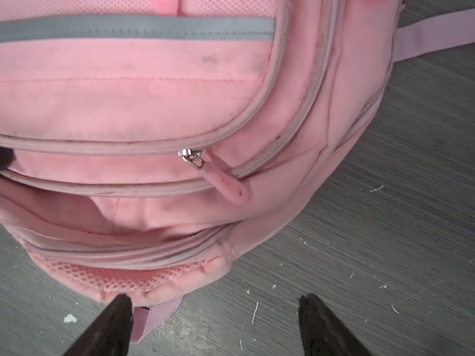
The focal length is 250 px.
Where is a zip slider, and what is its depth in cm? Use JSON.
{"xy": [227, 185], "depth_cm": 12.1}
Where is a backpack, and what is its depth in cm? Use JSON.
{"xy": [175, 76], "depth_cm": 11.0}
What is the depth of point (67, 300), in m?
0.206
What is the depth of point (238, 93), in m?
0.112
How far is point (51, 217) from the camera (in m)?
0.141
